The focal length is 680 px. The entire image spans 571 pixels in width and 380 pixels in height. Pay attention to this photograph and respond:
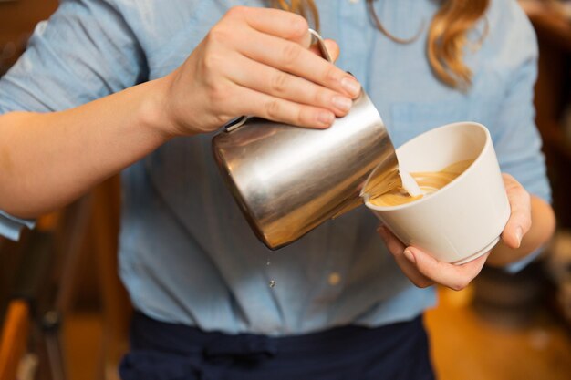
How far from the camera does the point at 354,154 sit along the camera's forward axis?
609 millimetres

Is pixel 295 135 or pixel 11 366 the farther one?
pixel 11 366

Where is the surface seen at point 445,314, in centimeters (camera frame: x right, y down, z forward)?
(52, 41, 222)

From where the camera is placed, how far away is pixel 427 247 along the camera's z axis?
2.15 ft

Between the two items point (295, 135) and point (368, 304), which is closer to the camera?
point (295, 135)

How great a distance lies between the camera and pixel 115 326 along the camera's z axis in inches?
75.7

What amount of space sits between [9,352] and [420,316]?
0.56 m

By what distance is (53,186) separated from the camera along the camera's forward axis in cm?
67

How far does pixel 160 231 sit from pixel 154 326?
14 centimetres

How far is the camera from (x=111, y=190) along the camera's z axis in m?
1.80

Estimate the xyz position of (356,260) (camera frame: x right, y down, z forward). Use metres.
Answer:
(0.09, 0.09, 0.89)

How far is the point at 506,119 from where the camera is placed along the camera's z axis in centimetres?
88

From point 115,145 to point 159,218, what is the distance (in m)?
0.24

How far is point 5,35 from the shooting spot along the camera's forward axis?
180 cm

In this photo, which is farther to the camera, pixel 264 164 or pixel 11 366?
pixel 11 366

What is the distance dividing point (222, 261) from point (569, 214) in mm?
1735

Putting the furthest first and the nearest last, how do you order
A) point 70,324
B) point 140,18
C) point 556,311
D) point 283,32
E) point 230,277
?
point 556,311 → point 70,324 → point 230,277 → point 140,18 → point 283,32

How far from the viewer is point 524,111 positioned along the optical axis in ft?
2.91

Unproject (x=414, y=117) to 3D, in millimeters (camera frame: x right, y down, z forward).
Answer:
(156, -88, 825)

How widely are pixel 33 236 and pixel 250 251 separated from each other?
532mm

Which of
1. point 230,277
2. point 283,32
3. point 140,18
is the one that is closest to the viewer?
point 283,32

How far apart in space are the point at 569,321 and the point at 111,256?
136 centimetres

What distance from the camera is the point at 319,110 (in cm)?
58
